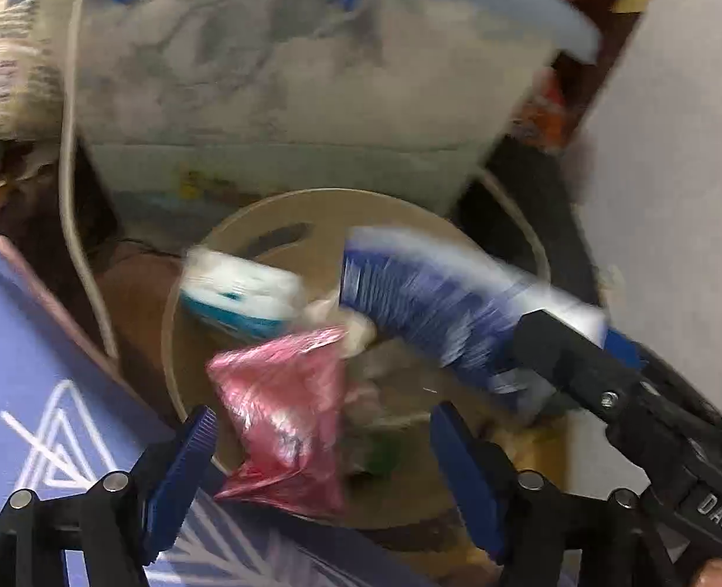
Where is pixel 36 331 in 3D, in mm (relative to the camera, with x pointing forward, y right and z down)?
(139, -180, 17)

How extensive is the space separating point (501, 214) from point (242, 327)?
0.557 meters

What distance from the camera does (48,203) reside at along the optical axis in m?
0.276

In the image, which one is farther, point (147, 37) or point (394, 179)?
point (394, 179)

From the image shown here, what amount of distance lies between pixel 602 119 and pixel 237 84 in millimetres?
986

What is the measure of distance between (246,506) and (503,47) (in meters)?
0.296

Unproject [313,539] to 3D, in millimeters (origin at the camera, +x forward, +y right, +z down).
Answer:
(115, -17, 95)

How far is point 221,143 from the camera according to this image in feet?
0.866

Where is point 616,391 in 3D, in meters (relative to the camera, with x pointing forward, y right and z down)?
(0.078, 0.071, 0.025)

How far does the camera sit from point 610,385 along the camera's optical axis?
79 millimetres

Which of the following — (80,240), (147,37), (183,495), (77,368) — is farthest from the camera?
(80,240)

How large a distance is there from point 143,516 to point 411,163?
0.288 m

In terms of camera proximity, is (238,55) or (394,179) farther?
(394,179)

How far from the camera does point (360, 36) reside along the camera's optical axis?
0.186m

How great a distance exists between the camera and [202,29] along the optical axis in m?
0.177

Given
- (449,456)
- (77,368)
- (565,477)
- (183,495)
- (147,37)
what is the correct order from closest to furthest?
(183,495), (449,456), (77,368), (147,37), (565,477)

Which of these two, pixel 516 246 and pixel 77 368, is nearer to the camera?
pixel 77 368

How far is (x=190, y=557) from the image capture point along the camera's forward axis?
3.72 inches

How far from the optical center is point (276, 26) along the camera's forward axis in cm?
18.0

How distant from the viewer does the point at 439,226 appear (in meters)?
0.254

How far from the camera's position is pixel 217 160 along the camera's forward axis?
280mm

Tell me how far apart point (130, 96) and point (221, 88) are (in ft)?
0.278

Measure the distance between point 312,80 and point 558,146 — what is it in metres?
0.987
